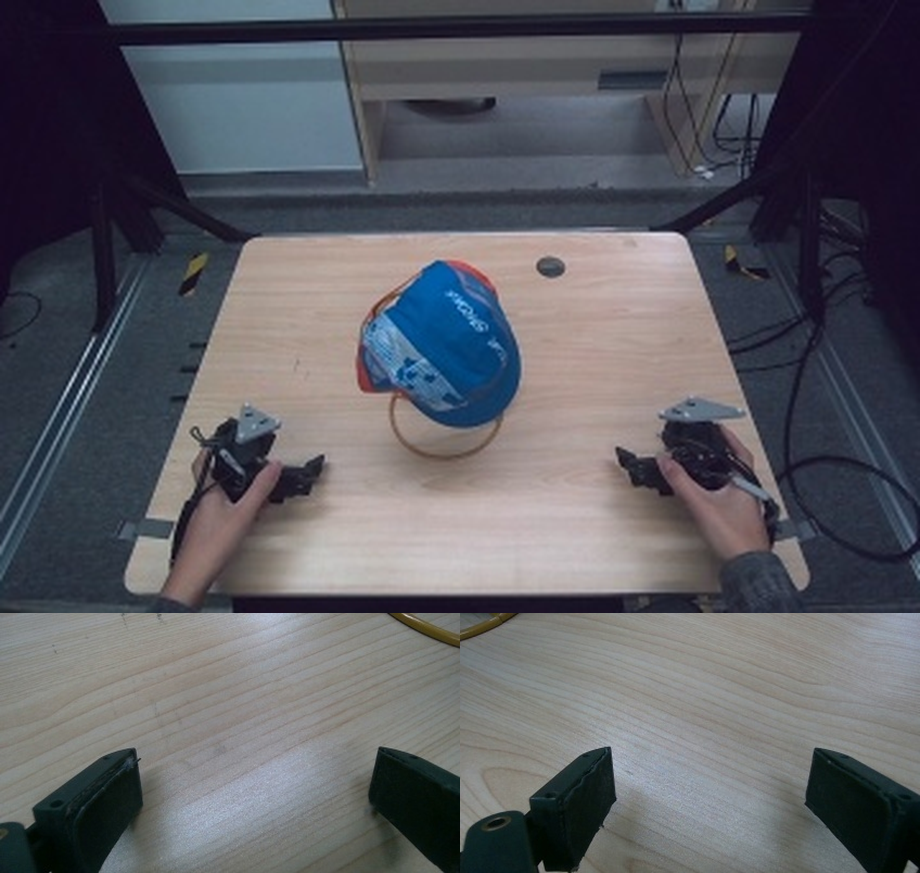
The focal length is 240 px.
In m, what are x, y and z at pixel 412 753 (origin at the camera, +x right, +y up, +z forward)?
(0.088, -0.005, 0.113)

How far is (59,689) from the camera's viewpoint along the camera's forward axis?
12.6 cm

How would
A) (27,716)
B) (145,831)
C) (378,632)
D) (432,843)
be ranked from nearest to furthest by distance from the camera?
(432,843) < (145,831) < (27,716) < (378,632)

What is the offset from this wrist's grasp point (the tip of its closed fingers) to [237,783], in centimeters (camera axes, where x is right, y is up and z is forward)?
(-0.6, -1.1, -0.7)

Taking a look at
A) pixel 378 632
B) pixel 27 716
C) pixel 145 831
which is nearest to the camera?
pixel 145 831

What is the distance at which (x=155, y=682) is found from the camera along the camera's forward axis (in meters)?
0.128

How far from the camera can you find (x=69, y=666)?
0.132m

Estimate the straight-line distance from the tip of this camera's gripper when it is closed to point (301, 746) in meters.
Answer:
0.025

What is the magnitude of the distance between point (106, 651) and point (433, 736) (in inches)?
7.16

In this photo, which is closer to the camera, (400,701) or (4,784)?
(4,784)

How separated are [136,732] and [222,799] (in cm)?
5.4

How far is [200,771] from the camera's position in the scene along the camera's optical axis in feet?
0.355

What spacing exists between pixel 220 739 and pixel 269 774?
28mm

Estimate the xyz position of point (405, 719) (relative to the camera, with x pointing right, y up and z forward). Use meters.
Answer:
(0.090, 0.012, 0.120)

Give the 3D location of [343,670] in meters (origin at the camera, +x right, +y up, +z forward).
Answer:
(0.064, 0.041, 0.133)

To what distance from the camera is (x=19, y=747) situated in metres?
0.111

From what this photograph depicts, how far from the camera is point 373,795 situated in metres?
0.098

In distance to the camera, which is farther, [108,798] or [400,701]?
[400,701]

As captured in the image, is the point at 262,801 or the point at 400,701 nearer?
the point at 262,801

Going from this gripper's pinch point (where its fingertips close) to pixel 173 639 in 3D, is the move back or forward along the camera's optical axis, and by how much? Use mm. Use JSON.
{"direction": "forward", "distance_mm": 28}

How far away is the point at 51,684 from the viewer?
0.417 feet

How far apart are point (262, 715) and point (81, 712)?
0.306 ft

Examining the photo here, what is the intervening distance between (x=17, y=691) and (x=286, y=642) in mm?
152

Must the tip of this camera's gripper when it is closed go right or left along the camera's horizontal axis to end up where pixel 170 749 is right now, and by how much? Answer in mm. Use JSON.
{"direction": "left", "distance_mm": 38}

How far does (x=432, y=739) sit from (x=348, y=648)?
6.7 cm

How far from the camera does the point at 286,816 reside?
0.330ft

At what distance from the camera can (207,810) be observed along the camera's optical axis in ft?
0.332
